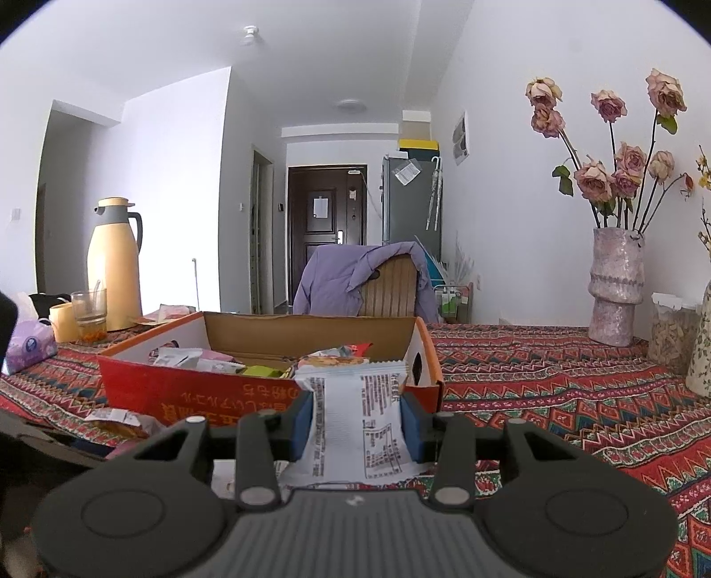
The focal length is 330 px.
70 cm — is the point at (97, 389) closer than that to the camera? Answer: Yes
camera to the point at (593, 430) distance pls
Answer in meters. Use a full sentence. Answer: The point at (593, 430) lies at roughly 0.255 m from the camera.
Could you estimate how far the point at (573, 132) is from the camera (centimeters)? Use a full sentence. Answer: Along the camera's viewing axis, the point at (573, 132) is 74.2 cm out.
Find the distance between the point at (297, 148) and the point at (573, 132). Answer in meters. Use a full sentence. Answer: From the point at (297, 148) to the point at (573, 132) it is 4.402 m.
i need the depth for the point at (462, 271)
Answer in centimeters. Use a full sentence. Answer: The depth of the point at (462, 271) is 223.8 cm.
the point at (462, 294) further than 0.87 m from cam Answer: Yes
